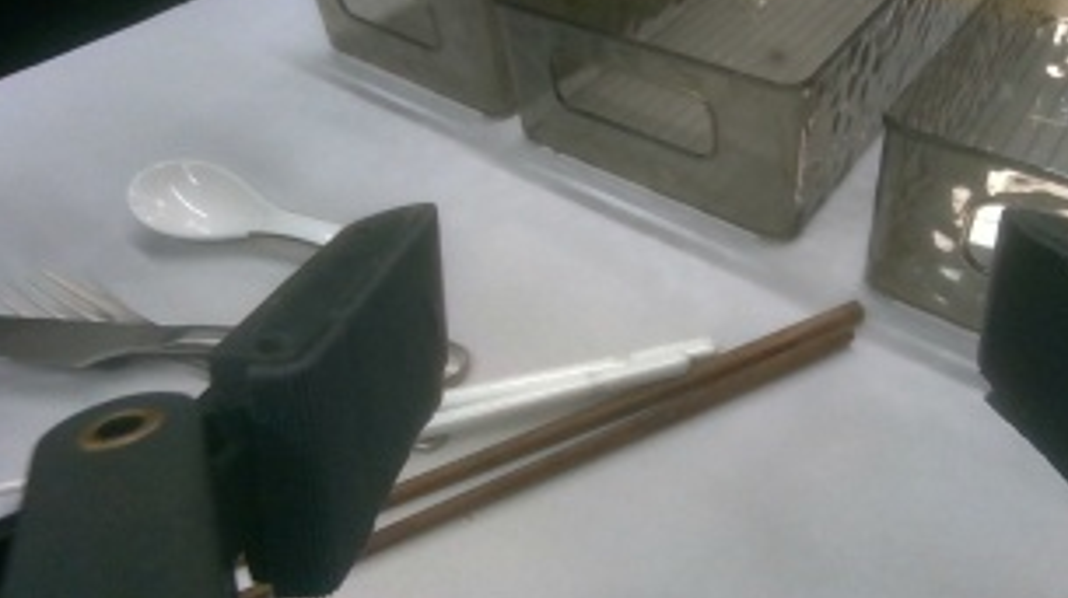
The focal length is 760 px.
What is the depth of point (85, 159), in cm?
39.1
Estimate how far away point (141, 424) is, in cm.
6.0
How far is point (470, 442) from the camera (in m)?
0.252
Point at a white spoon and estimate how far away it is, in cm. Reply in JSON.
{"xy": [194, 201], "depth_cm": 33.8}
